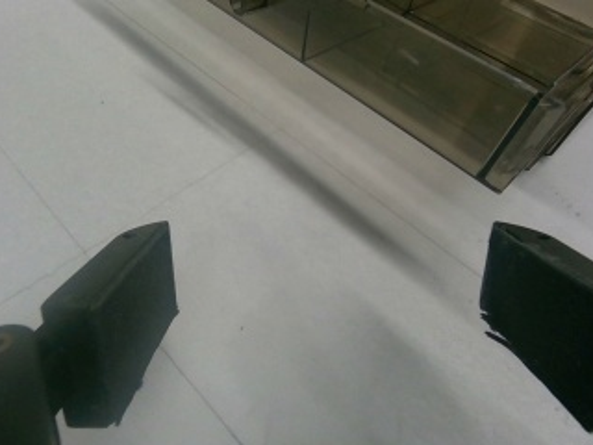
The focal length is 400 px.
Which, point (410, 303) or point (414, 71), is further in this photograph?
point (410, 303)

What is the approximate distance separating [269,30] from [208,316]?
104mm

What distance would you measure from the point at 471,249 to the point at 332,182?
0.059m

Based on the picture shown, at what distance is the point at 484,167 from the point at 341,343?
68mm

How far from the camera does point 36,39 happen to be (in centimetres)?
20.2

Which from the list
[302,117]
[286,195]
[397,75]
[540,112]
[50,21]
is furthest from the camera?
[50,21]

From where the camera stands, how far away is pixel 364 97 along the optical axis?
134 mm

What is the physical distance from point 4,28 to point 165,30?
0.266ft

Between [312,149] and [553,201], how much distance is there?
4.08 inches

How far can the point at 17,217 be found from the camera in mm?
142

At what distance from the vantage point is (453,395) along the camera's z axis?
0.121 m

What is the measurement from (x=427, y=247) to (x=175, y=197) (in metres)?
0.097

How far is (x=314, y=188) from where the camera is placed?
0.162m

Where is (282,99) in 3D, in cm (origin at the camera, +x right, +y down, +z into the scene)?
(-0.7, -5.9, 19.2)

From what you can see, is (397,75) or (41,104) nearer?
(397,75)

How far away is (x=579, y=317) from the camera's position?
0.069 meters

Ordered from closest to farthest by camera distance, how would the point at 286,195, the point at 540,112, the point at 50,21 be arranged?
the point at 540,112 → the point at 286,195 → the point at 50,21

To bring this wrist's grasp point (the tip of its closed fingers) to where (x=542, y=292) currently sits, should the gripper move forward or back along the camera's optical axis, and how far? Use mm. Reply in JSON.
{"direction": "back", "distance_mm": 35}

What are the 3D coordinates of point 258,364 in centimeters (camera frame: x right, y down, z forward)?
(-1.1, 4.3, 12.1)

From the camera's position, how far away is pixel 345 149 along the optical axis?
0.577 ft

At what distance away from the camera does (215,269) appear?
0.138 metres

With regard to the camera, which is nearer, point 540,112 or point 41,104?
point 540,112

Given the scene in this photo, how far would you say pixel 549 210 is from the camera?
6.56 inches

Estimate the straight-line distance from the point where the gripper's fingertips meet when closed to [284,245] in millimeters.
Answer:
35

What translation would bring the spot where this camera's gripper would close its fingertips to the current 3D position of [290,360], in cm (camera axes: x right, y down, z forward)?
(-1.0, 3.6, 1.0)

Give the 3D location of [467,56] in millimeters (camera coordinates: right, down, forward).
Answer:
(43, -42, 101)

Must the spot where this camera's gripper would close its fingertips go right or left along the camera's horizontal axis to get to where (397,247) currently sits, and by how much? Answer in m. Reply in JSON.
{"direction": "right", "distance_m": 0.030}
